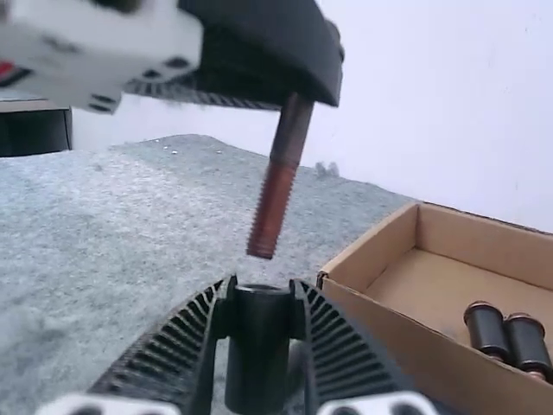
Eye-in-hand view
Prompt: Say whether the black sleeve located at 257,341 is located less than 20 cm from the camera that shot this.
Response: yes

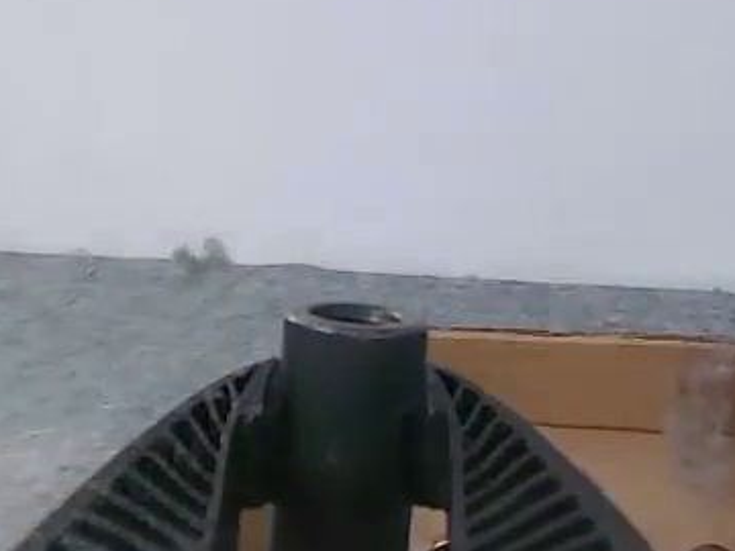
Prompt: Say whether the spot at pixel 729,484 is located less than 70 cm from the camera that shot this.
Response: yes

